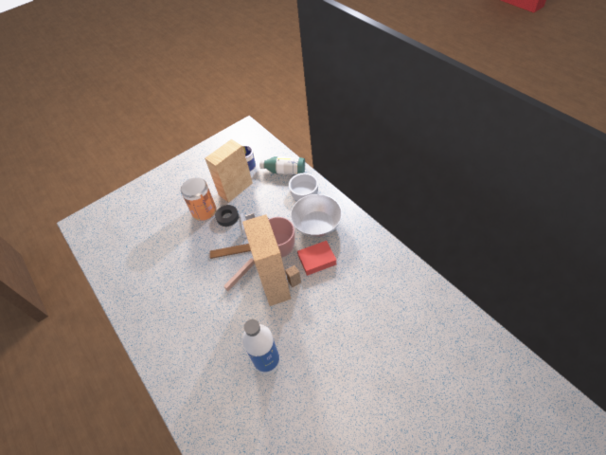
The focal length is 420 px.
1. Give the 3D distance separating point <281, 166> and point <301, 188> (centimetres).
Approx. 9 centimetres.
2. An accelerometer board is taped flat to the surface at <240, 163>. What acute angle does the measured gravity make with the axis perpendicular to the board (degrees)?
Approx. 90°.
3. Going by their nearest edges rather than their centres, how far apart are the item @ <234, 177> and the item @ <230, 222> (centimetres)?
Approx. 2 centimetres.
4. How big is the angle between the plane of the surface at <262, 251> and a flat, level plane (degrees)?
Approx. 0°.
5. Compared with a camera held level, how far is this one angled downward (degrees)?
Approx. 53°.
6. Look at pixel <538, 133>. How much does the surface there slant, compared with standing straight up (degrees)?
Approx. 0°.
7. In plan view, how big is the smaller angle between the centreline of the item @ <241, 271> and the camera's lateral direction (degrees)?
Approx. 52°.
